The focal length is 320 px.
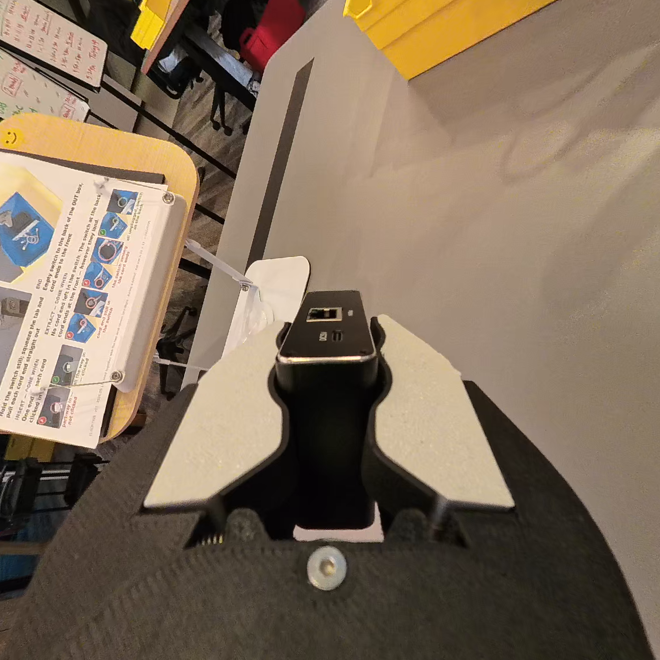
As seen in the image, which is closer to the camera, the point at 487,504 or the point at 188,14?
the point at 487,504

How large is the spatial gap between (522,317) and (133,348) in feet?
1.14

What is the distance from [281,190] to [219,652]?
0.58m

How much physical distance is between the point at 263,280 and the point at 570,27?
1.366ft

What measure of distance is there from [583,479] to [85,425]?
417 mm

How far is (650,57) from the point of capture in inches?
9.16

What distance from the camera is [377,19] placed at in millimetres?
335

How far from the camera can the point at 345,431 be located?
9.0 cm

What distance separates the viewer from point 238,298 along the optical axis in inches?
21.28

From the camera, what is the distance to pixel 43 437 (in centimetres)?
30.9

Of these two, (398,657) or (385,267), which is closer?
(398,657)

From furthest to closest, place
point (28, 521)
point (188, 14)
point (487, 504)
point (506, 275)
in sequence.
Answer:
1. point (28, 521)
2. point (188, 14)
3. point (506, 275)
4. point (487, 504)

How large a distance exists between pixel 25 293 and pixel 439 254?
0.42m

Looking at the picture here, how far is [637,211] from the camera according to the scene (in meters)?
0.21

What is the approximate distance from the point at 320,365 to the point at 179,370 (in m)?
2.21

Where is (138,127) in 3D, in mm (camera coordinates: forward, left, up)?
(5082, 2934, 3079)

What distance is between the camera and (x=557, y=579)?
0.05 metres

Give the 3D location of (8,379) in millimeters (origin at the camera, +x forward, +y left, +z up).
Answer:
(318, 323, -51)

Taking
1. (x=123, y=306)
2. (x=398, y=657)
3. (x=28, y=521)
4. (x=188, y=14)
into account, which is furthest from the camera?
(x=28, y=521)

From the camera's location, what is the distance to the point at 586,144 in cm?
24.5

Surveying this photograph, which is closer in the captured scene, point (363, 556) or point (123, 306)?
point (363, 556)

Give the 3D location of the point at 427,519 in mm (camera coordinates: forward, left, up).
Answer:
(61, -19, -38)

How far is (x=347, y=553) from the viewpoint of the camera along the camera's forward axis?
4.8 cm
